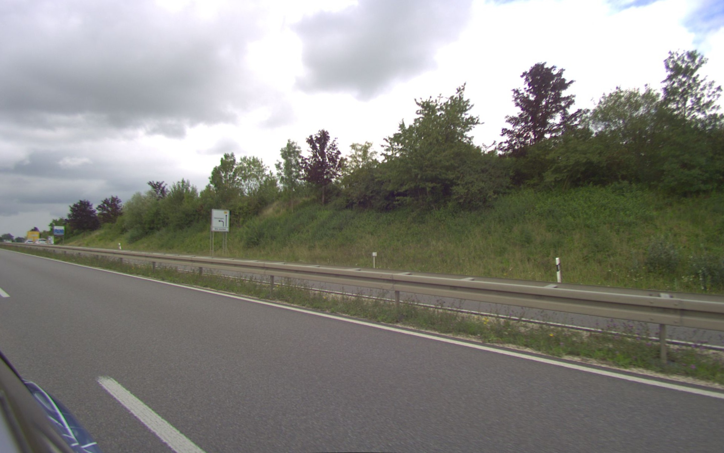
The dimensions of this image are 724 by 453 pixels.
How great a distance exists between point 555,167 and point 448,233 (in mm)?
7235

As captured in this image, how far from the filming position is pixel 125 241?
58.1 meters

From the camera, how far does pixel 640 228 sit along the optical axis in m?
17.3

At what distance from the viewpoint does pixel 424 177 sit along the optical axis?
25258 millimetres

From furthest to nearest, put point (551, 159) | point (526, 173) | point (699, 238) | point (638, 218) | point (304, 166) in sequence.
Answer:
1. point (304, 166)
2. point (526, 173)
3. point (551, 159)
4. point (638, 218)
5. point (699, 238)

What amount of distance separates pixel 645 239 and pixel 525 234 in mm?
5005

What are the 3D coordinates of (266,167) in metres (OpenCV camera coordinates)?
(-11.23, -7.01, 46.72)

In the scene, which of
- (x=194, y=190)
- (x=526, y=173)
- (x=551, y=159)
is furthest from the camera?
(x=194, y=190)

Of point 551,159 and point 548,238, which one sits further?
point 551,159

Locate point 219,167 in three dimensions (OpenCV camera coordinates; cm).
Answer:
(-1641, -669, 4513)

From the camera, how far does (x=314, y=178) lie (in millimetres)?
36357

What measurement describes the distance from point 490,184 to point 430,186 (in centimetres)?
392

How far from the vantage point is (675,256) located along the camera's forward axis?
14528 mm

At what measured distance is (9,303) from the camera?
8214 mm

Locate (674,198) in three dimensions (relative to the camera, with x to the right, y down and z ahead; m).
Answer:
(15.77, -1.30, 18.64)

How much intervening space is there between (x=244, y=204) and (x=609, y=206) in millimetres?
35943

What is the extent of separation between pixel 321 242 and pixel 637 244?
20.5 m

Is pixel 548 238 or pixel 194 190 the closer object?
pixel 548 238

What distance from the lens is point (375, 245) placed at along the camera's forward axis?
2629 centimetres

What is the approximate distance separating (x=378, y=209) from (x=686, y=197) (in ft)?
60.0

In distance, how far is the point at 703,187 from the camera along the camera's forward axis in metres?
17.6

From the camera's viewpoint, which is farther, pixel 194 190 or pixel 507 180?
pixel 194 190

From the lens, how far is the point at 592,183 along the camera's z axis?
23164mm
